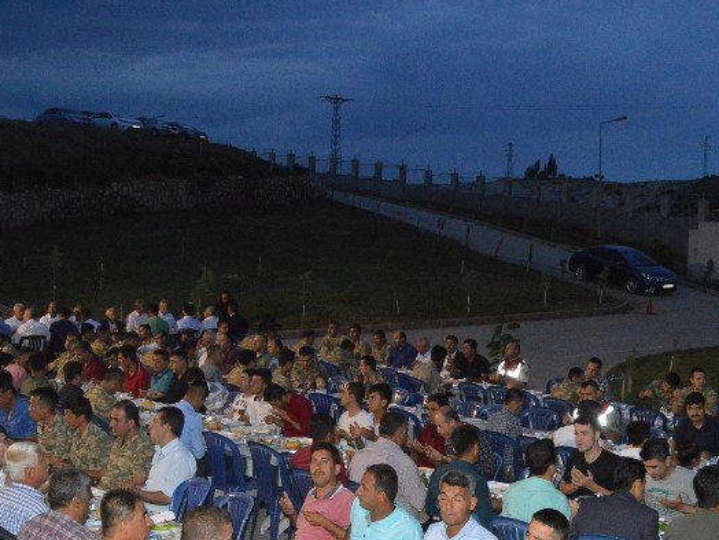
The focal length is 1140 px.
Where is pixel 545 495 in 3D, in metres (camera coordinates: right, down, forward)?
(1.27, 1.54, 7.74)

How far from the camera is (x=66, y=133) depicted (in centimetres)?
5073

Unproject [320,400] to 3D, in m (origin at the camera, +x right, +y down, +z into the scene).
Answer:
(-0.48, 1.62, 14.26)

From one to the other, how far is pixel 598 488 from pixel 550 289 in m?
25.5

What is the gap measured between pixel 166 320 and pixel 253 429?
8642 millimetres

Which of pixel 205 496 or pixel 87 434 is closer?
pixel 205 496

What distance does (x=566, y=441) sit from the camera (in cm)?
1087

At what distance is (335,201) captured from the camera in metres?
53.2

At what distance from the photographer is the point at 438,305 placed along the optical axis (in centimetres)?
3060

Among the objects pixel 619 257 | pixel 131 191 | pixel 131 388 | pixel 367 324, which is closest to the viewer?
pixel 131 388

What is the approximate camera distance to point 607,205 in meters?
50.7

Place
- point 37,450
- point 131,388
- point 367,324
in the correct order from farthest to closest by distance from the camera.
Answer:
1. point 367,324
2. point 131,388
3. point 37,450

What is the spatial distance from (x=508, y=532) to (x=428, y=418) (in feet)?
16.2

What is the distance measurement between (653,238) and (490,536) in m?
42.6

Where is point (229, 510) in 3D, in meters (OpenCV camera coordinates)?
(-0.94, 1.75, 8.37)

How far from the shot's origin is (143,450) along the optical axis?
9.53 m

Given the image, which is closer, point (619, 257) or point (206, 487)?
point (206, 487)

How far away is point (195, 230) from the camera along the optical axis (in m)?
43.1

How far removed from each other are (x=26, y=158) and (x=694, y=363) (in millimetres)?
31144

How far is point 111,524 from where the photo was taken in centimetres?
593

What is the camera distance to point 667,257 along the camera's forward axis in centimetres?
4520

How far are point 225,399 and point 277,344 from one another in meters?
2.65

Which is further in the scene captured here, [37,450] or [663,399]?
[663,399]
